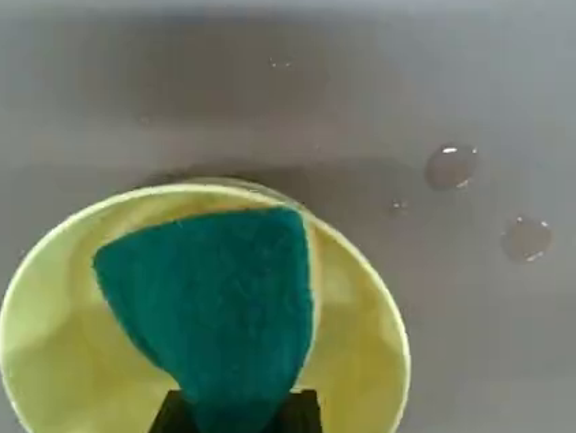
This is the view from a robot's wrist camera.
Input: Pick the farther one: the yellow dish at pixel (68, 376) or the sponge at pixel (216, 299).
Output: yellow dish
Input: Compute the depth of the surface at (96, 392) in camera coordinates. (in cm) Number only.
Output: 18
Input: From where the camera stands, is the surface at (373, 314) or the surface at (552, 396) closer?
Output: surface at (373, 314)
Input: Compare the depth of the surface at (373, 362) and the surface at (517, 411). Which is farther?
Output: surface at (517, 411)
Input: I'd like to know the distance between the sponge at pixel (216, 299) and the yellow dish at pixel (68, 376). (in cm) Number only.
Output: 8
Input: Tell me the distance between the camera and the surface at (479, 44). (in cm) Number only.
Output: 16
